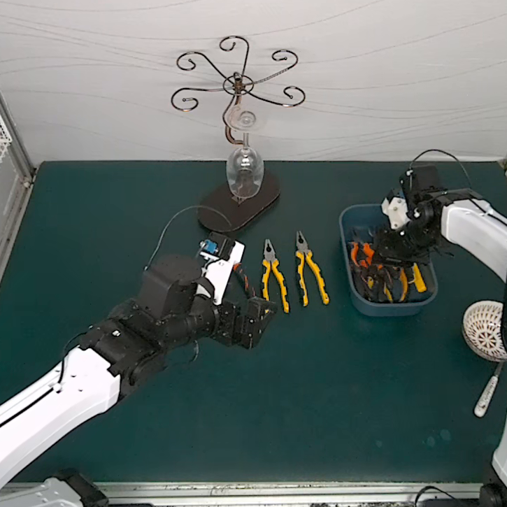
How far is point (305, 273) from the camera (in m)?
1.048
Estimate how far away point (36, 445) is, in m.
0.478
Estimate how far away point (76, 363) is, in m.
0.546
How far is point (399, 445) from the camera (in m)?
0.832
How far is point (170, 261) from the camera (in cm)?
63.7
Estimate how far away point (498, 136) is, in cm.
122.8
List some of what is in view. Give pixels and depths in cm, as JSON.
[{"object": "large yellow black pliers", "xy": [303, 254], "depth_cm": 106.2}, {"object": "clear wine glass", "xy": [245, 170], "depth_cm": 99.4}, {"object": "dark oval stand base", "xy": [217, 210], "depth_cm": 112.6}]
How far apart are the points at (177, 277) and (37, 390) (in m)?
0.187
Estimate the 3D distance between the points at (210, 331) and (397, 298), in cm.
44.9
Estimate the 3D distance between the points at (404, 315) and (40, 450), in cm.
69.9
